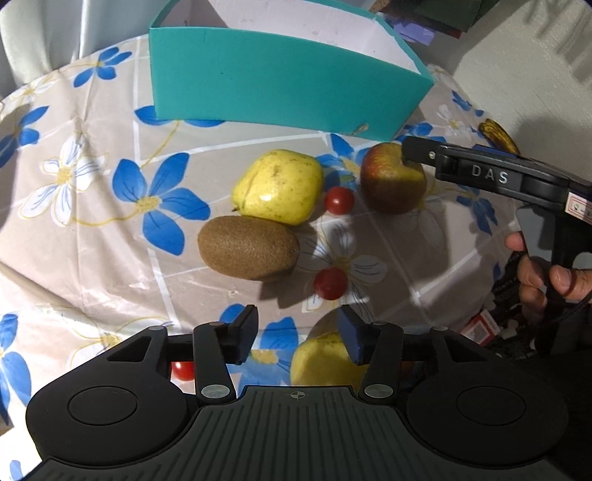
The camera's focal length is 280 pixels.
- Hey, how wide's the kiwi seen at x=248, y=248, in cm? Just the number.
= 4.2
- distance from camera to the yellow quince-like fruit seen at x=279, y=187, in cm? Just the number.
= 18.9
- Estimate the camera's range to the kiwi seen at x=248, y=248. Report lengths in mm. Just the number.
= 176
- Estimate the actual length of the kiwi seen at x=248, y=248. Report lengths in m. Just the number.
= 0.070
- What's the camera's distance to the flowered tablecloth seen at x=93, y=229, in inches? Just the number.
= 7.3
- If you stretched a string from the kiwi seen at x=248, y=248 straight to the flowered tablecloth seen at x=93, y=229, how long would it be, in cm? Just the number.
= 13.9
